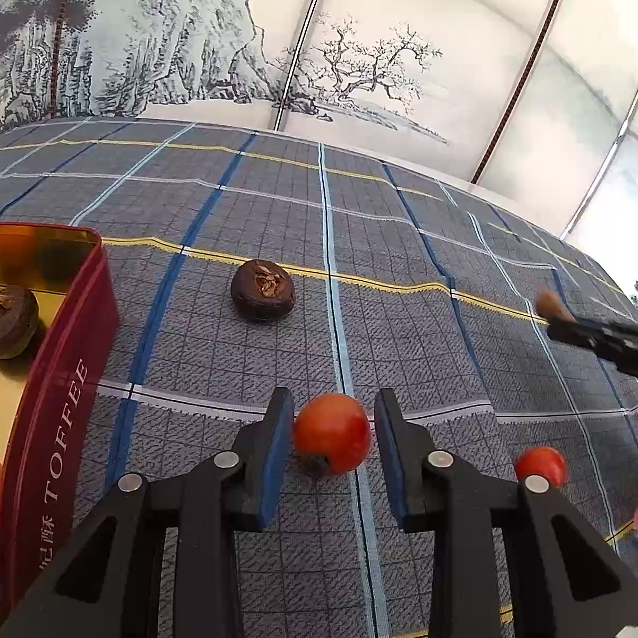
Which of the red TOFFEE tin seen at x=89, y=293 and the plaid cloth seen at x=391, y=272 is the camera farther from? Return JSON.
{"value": "plaid cloth"}
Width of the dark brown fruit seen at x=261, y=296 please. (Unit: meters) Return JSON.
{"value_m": 0.036}
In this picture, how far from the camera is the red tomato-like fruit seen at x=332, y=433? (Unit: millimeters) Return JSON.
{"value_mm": 117}
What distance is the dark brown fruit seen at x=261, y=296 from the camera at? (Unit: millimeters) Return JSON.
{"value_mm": 171}
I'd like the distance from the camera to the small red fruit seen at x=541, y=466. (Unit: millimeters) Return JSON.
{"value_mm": 134}
